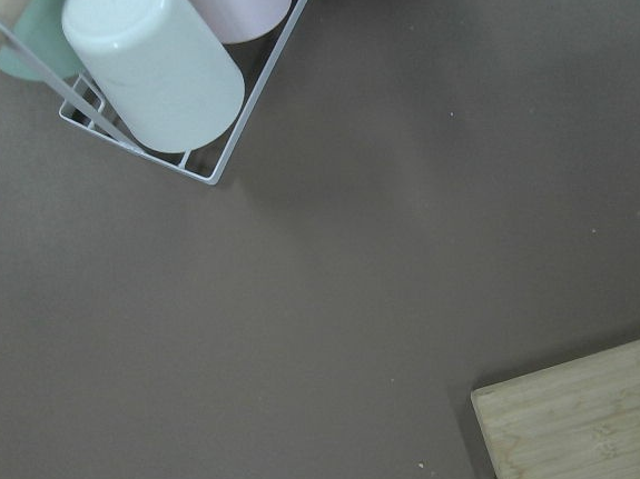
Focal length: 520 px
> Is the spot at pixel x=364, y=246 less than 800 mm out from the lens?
yes
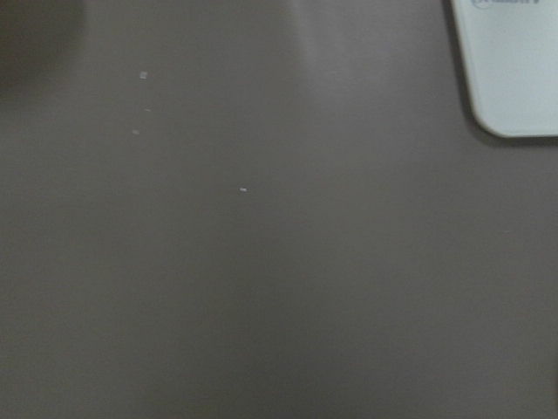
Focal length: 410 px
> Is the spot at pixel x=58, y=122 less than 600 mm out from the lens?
yes
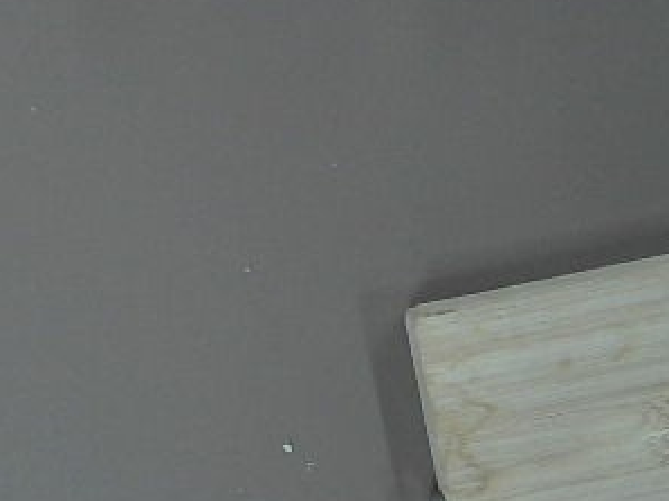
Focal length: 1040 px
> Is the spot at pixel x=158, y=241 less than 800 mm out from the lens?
yes
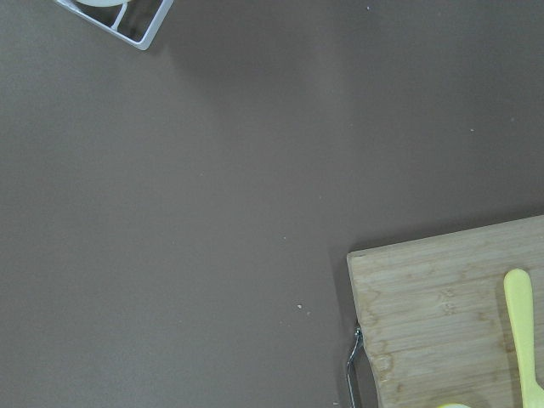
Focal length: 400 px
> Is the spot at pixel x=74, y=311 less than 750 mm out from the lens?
yes
